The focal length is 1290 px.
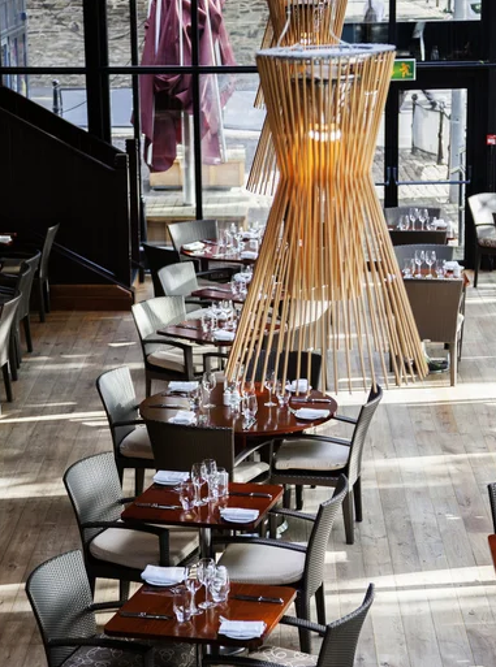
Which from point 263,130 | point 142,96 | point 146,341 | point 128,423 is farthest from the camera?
point 142,96

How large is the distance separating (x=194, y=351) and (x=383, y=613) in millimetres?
3556

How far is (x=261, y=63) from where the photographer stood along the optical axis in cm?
358

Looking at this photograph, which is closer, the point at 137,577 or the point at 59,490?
the point at 137,577

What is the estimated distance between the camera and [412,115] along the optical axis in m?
14.7

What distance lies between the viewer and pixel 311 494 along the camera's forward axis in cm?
871

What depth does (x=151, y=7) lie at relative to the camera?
14627mm

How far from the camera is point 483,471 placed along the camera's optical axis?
9028 millimetres

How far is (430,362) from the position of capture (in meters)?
11.3

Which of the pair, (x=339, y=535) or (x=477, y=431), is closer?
(x=339, y=535)

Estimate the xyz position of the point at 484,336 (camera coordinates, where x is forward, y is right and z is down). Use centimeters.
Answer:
(1236, 227, 2)

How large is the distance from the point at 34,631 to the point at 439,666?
7.09 feet

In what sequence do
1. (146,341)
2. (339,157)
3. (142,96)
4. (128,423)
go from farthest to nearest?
(142,96) > (146,341) > (128,423) > (339,157)

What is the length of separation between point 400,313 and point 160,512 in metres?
2.81

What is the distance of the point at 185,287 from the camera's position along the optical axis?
11501 mm

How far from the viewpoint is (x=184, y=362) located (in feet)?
31.9

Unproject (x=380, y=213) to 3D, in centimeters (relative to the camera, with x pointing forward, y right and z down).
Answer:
(376, 39, -35)

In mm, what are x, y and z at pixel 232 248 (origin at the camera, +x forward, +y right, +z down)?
(12628, -153, -828)

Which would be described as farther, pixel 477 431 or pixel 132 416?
pixel 477 431

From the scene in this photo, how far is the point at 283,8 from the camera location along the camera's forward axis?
20.0 ft

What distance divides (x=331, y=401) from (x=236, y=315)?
2386 mm

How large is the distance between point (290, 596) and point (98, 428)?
457cm

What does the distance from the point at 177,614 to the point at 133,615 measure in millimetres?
193
